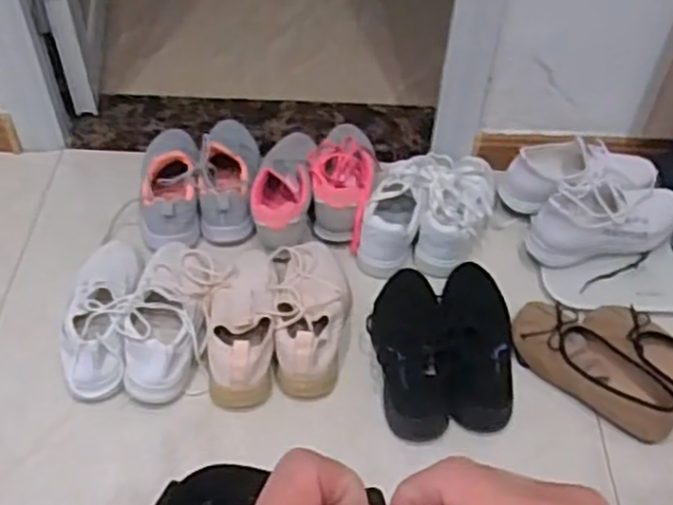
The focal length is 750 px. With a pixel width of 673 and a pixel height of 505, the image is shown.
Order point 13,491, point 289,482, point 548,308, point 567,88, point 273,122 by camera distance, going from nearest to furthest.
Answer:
point 289,482 < point 13,491 < point 548,308 < point 567,88 < point 273,122

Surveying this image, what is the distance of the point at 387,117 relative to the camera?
1.303 meters

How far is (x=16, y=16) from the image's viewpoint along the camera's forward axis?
1059 millimetres

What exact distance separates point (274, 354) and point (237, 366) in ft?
0.187

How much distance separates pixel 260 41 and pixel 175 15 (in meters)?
0.192

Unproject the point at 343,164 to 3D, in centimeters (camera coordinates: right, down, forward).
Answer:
(1.0, -13.4, 114.4)

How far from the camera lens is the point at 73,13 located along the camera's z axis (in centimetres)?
118.8

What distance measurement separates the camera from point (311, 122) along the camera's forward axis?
4.264 ft

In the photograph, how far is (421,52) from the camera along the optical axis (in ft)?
4.723

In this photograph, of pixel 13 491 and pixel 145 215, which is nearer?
pixel 13 491

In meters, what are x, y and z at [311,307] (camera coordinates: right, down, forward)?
(-0.031, 0.070, 0.961)

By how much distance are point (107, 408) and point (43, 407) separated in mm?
82

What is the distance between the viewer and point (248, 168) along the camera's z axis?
1128mm

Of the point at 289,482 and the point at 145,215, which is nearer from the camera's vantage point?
the point at 289,482

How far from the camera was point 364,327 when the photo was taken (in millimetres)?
1022

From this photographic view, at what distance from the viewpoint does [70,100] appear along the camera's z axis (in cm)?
126.1

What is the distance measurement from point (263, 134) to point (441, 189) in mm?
350

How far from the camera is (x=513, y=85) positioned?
113.3 cm

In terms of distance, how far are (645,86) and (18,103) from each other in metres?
0.947

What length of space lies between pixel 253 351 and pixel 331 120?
1.719 ft

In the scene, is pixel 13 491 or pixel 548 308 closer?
pixel 13 491

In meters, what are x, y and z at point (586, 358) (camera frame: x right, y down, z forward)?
(0.320, 0.136, 0.948)

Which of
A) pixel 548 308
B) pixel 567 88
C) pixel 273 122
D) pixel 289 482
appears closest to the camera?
pixel 289 482
